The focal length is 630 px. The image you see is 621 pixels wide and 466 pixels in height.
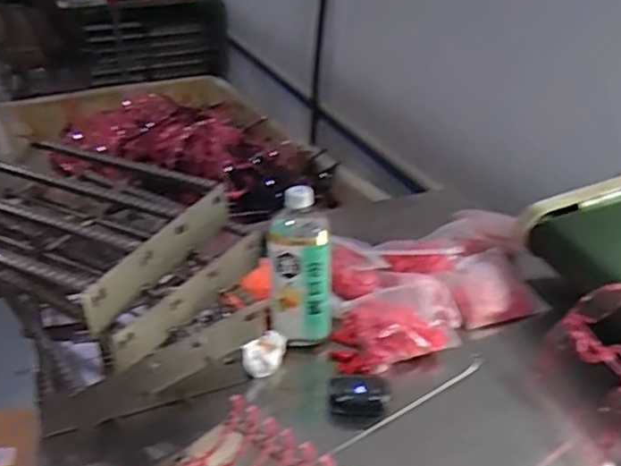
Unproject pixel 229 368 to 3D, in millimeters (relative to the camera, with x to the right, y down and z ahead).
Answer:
(-103, 171, 789)

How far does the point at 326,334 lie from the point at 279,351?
0.233 ft

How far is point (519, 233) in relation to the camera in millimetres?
1023

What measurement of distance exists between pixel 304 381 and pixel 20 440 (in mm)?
484

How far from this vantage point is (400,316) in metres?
0.889

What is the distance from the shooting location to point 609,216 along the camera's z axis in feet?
3.197

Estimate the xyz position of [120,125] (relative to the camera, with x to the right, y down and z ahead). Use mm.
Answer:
(-392, -220, 1311)

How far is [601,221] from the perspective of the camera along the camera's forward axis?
976 millimetres

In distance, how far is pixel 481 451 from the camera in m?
0.784

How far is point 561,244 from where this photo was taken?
0.993 meters

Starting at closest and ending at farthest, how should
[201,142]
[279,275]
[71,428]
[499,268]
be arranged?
[71,428]
[279,275]
[499,268]
[201,142]

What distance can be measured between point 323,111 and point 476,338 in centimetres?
160.2

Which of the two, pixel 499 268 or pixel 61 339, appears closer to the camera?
pixel 61 339

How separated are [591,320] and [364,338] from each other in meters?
0.293

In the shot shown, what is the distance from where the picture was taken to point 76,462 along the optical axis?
0.761 metres

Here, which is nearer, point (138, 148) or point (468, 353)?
point (468, 353)

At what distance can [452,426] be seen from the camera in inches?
30.50

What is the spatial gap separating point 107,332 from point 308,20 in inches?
81.99

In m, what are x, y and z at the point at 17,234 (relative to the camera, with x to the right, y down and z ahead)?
(-0.371, 0.002, 0.796)

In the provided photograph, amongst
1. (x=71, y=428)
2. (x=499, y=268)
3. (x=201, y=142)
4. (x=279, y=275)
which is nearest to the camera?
(x=71, y=428)

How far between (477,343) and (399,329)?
0.133 meters

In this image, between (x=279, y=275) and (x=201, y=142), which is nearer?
(x=279, y=275)

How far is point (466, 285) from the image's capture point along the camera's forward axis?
967mm
